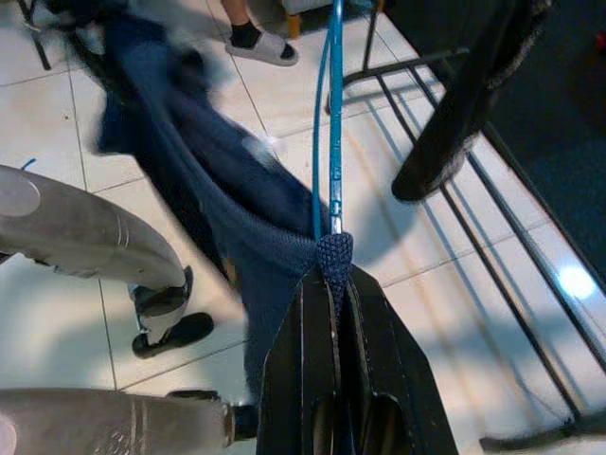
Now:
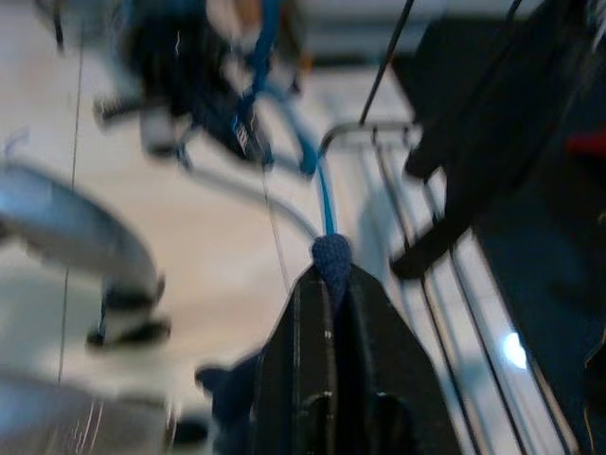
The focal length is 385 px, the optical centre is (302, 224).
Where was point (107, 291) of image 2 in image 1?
[137, 291]
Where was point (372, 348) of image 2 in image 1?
on the gripper
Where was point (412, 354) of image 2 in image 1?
on the gripper
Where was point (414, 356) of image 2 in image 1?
on the gripper
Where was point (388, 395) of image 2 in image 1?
on the gripper
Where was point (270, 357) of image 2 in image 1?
on the gripper
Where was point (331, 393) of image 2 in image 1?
on the gripper
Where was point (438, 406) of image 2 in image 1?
on the gripper
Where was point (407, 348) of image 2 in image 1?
on the gripper
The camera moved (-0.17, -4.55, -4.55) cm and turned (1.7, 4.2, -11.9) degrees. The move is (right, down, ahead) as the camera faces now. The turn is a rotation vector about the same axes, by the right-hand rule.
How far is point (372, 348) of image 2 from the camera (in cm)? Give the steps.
In image 1: it moves with the camera, so can't triangulate
Depth ≈ 6.9 cm
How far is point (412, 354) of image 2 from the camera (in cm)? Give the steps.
In image 1: it moves with the camera, so can't triangulate
Depth ≈ 7.0 cm
